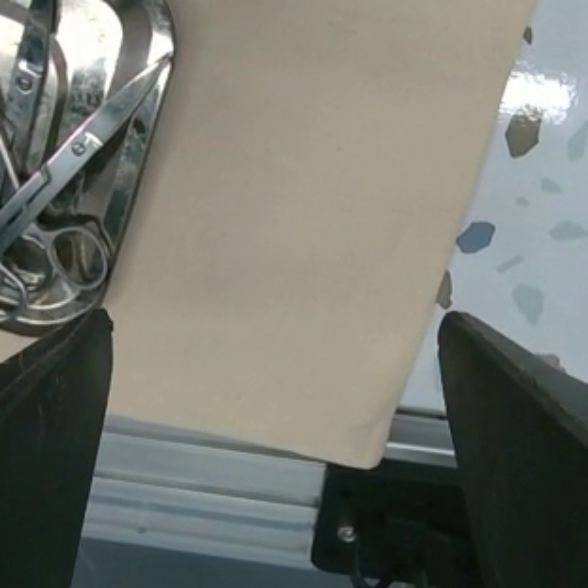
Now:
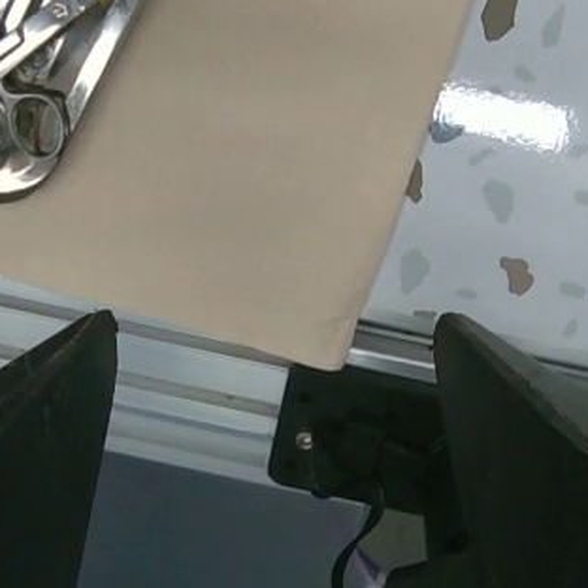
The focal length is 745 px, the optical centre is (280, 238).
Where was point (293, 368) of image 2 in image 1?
[331, 466]
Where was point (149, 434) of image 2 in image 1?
[192, 529]
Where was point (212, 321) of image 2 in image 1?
[248, 426]
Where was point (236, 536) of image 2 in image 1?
out of view
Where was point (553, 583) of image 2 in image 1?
on the gripper
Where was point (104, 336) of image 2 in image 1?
on the gripper
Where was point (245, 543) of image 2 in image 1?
out of view
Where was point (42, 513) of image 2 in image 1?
on the gripper
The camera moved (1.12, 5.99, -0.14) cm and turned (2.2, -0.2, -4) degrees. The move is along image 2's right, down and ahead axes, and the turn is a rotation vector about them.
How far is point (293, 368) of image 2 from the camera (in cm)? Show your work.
In image 1: (331, 466)
Lens distortion: small
Without the rotation = (331, 466) rotated by (-2.2, 0.2, 4) degrees = (317, 501)
Disparity in y = 501 - 368 = 133 px
Pixels from centre = 501 - 238 = 263 px
Depth = (focal length × move down - pixels from centre × move ahead) / disparity = (745 × 5.99 - 263 × (-0.14)) / 133 = (4462.55 - (-36.82)) / 133 = 4499.37 / 133 = 33.8 cm
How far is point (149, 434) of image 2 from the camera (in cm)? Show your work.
In image 1: (192, 529)
Lens distortion: small
Without the rotation = (192, 529) rotated by (-2.2, 0.2, 4) degrees = (172, 555)
Disparity in y = 555 - 434 = 121 px
Pixels from centre = 555 - 238 = 317 px
Depth = (focal length × move down - pixels from centre × move ahead) / disparity = (745 × 5.99 - 317 × (-0.14)) / 121 = (4462.55 - (-44.38)) / 121 = 4506.93 / 121 = 37.2 cm
